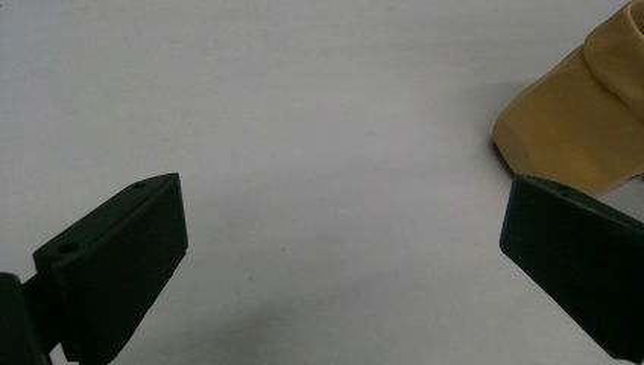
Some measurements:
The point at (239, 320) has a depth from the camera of 12.6 cm.
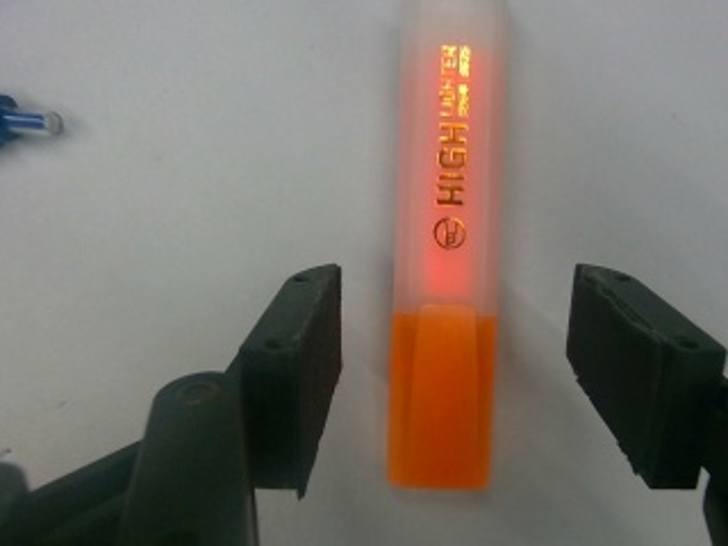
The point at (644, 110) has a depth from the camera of 11.8 cm.
